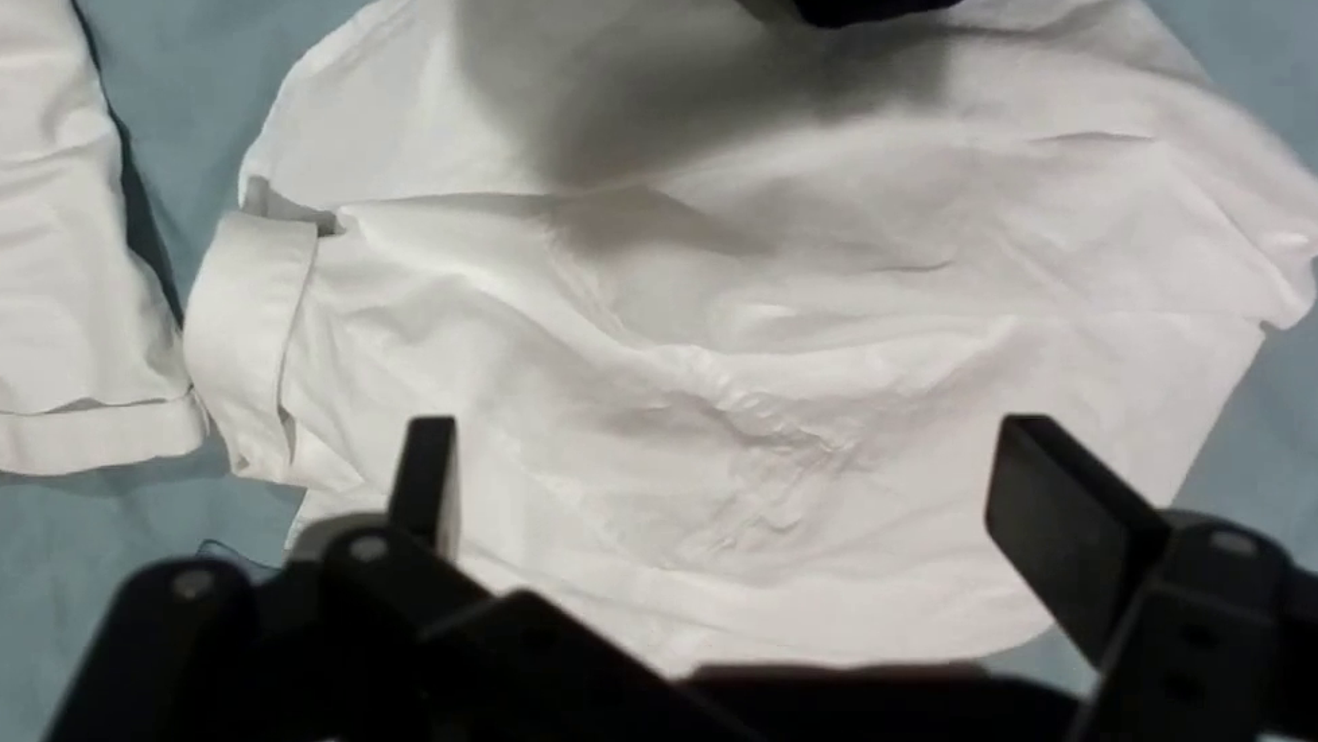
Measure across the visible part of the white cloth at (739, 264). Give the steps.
True span ≈ 38.3 cm
Endpoints: (271, 108), (1213, 423)
Span in pixels = sqrt((1213 - 271)^2 + (423 - 108)^2) = 993 px
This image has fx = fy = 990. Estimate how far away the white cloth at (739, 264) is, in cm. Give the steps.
Distance from the camera = focal length * true span / span in pixels = 990 * 38.3 / 993 = 38.2 cm
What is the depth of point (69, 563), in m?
0.52
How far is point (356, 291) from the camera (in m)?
0.39
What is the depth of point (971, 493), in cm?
36.5
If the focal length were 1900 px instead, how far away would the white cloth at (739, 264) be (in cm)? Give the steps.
Distance from the camera = focal length * true span / span in pixels = 1900 * 38.3 / 993 = 73.3 cm
